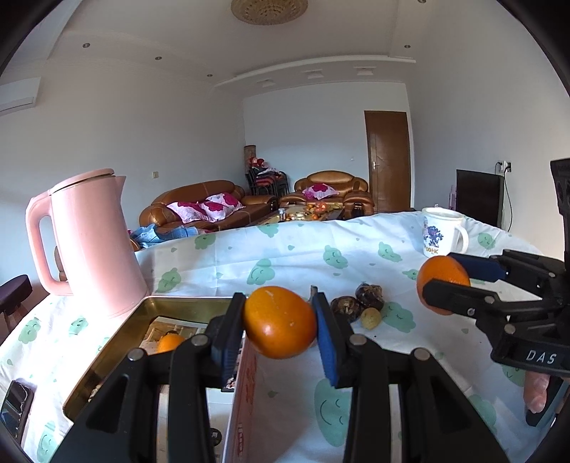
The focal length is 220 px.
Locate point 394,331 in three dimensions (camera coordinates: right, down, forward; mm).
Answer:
(136, 103, 216)

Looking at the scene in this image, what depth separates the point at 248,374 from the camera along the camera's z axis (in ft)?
0.516

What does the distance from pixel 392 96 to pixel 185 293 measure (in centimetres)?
477.3

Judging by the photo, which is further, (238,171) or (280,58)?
(238,171)

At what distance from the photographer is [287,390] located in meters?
0.163

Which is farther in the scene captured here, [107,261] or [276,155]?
[276,155]

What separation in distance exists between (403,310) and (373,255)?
18.7cm

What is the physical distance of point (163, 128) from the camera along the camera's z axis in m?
2.461

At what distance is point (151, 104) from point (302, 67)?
2.549 metres

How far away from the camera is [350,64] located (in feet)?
8.564

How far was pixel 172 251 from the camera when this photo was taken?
401 mm

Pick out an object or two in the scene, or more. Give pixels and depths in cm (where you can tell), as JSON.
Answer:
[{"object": "small orange", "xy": [170, 343], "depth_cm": 18.0}, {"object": "smooth orange fruit", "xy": [280, 322], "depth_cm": 9.1}, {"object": "pink kettle", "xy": [89, 246]}, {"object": "phone", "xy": [14, 406]}, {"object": "open pink tin", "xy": [118, 338], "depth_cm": 16.9}, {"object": "small yellowish fruit", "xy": [371, 318], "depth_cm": 22.2}]

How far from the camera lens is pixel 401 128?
3345 millimetres

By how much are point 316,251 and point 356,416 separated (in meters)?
0.388

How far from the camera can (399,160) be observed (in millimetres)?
3586

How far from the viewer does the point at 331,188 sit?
3454mm

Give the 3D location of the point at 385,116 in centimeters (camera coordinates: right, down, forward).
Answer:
(208.6, -250.2, 337.3)

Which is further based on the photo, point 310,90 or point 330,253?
point 310,90
